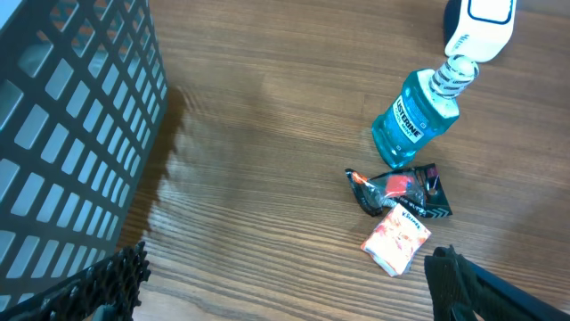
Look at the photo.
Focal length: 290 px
### Taking the camera as the origin, where is the mouthwash bottle? Express it as x, y, z in centimetres along x forward, y left, z up.
(31.6, -15.0, 5.4)

### With axes x forward, y left, z up, give the vector in centimetres that goes from the camera to the packet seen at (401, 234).
(34.8, -13.9, -8.8)

